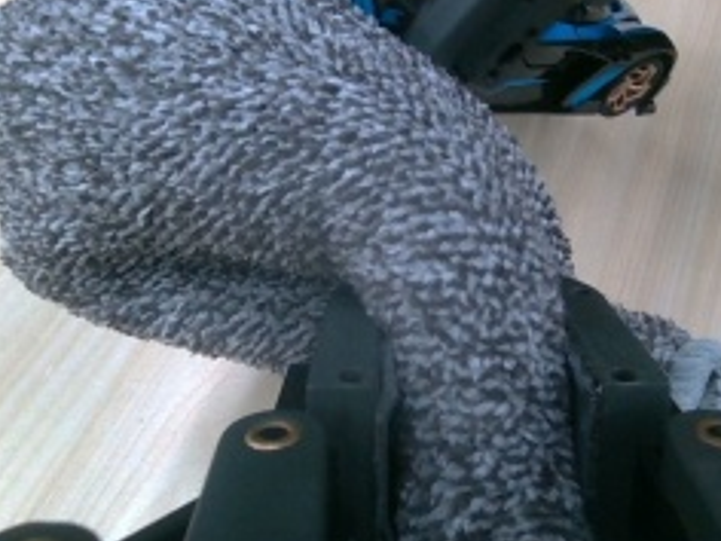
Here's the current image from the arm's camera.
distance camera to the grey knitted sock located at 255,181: 86 millimetres
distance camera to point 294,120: 86 millimetres
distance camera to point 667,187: 238 millimetres
